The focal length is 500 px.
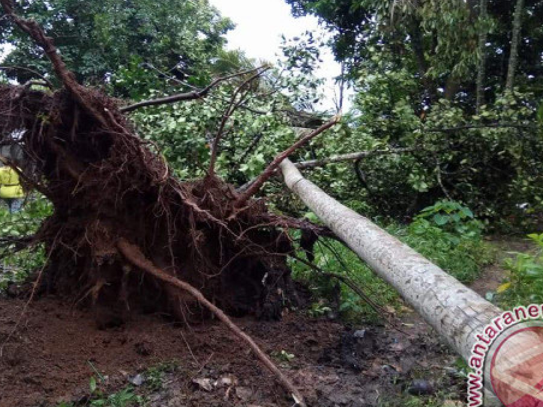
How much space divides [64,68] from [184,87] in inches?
195

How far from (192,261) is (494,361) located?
214 cm

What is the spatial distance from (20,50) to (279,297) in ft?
35.8

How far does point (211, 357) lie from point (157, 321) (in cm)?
54

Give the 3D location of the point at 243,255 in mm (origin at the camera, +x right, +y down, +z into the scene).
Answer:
(-195, 366, 3492)

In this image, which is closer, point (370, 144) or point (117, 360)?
point (117, 360)

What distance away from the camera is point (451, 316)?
185 cm

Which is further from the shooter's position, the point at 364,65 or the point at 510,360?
the point at 364,65

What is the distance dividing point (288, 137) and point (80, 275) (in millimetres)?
3366

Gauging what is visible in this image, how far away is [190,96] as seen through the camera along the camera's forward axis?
133 inches

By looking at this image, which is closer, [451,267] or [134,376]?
[134,376]

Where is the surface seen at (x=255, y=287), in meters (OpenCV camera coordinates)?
(-0.12, 0.60, 3.60)

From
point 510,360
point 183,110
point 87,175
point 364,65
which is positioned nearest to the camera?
point 510,360

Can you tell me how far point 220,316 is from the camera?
111 inches

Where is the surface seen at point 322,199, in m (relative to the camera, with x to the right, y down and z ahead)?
(0.38, -0.03, 3.81)

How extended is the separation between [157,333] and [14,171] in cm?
141

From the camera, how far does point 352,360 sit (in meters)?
3.02

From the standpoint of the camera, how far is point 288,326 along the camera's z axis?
135 inches

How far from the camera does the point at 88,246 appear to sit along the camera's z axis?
3.24m

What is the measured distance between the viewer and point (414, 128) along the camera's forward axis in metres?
6.95

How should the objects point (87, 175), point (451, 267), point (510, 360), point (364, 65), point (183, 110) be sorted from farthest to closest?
point (364, 65) → point (183, 110) → point (451, 267) → point (87, 175) → point (510, 360)

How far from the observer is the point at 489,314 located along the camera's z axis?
68.1 inches

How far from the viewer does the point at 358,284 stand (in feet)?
14.4
